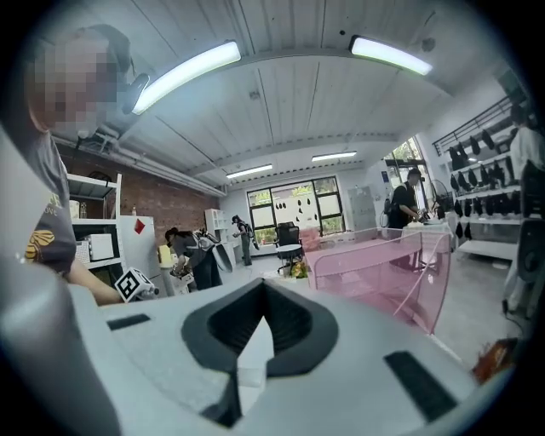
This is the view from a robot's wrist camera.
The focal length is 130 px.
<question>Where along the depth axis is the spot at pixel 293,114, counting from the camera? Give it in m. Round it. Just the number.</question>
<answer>1.84</answer>
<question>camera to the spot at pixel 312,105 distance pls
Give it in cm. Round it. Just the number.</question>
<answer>163</answer>
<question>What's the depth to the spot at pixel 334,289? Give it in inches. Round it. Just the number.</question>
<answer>9</answer>
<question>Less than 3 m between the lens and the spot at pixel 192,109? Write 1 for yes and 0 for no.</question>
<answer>1</answer>
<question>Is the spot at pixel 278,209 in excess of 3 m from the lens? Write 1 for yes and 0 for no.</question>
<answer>1</answer>
